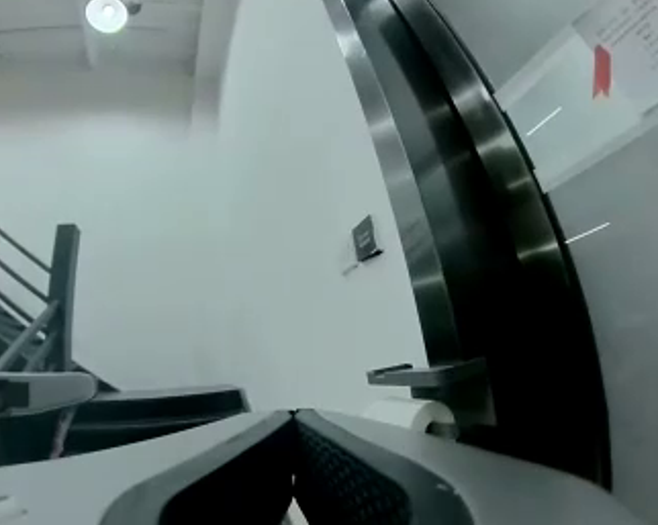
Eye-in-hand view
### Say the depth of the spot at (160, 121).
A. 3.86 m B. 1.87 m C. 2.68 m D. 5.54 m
A. 3.86 m

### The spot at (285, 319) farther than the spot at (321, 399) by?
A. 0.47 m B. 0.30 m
B. 0.30 m

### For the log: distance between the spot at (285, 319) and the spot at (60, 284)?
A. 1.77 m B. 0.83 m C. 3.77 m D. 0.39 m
A. 1.77 m

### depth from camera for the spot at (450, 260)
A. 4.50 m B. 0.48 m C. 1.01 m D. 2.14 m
B. 0.48 m

